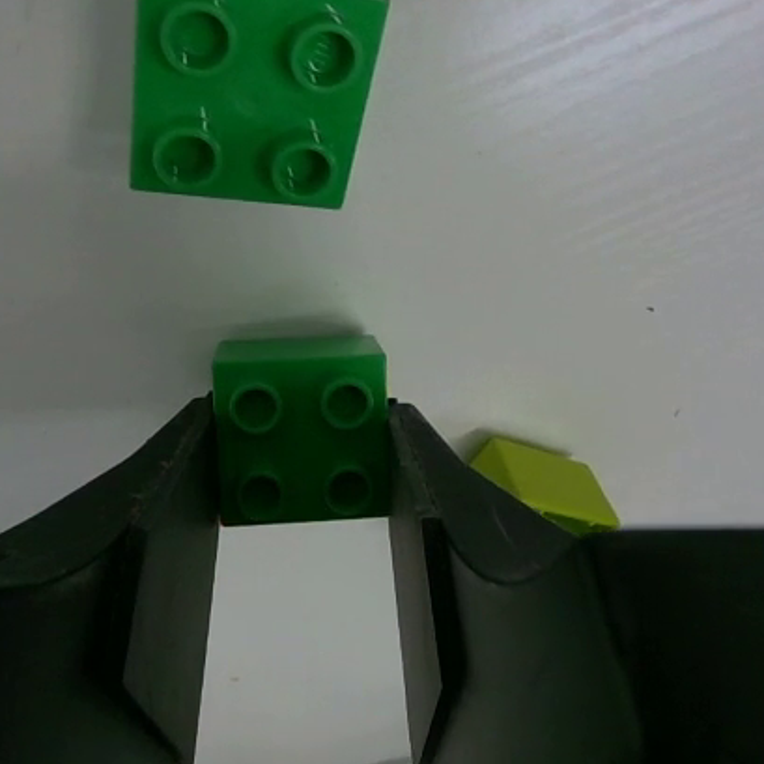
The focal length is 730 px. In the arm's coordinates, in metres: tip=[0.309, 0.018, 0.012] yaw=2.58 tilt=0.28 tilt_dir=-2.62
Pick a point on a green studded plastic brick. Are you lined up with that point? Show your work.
Green studded plastic brick: pixel (254, 53)
Where the gripper would land: (306, 414)
Gap right in the image: about -0.006 m
Gap up in the image: about 0.075 m
Image right, in the arm's axes = (cos(yaw), sin(yaw)) = (cos(2.58), sin(2.58)) = (-0.846, 0.533)
Image up, in the arm's axes = (-sin(yaw), cos(yaw)) = (-0.533, -0.846)
Move = gap right * image right + gap up * image up = -0.006 * (-0.846, 0.533) + 0.075 * (-0.533, -0.846) = (-0.035, -0.067) m
New position = tip + move = (0.309, 0.018) + (-0.035, -0.067) = (0.274, -0.049) m
Length of the move = sqrt((-0.035)^2 + (-0.067)^2) = 0.076 m
Lined up (within 0.02 m)? 0.076 >= 0.02, so no
